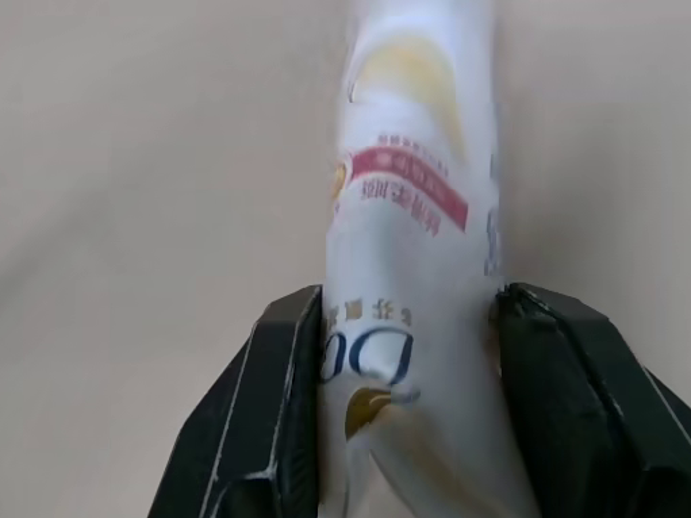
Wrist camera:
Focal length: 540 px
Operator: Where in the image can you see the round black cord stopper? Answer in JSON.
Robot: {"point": null}
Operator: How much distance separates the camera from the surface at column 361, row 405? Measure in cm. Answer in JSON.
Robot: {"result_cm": 6.9}
